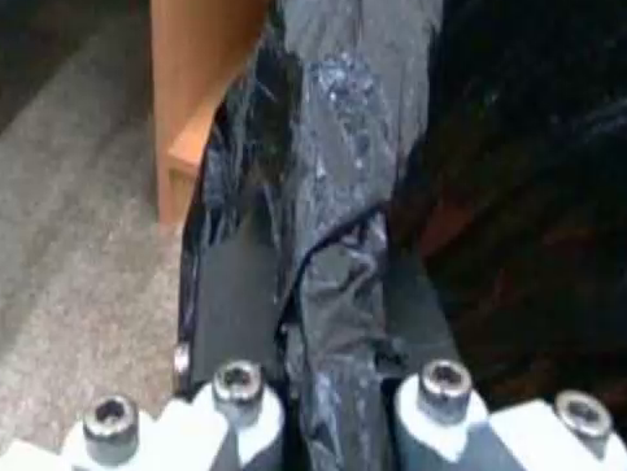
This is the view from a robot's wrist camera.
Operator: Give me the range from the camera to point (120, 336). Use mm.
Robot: 554 mm
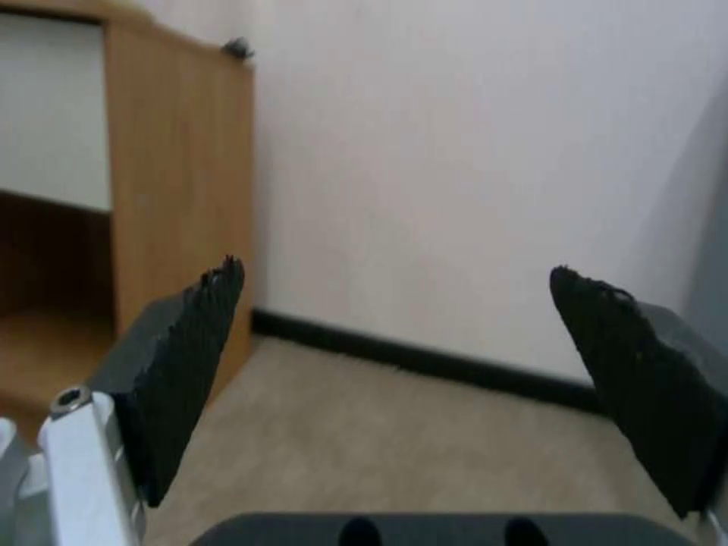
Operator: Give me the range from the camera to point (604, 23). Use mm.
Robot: 625 mm
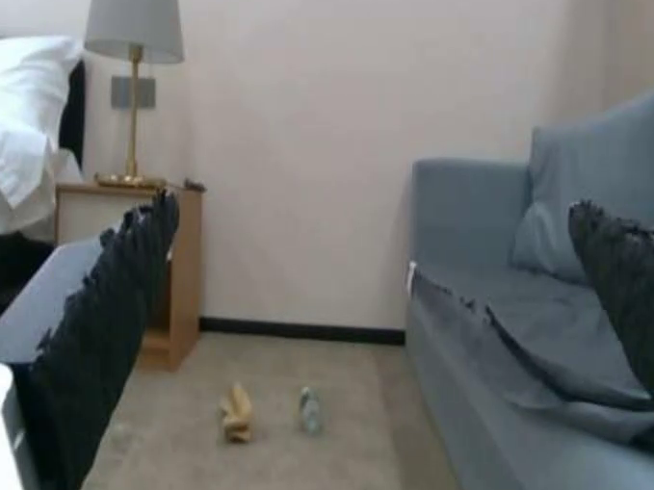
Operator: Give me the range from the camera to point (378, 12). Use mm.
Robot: 1839 mm
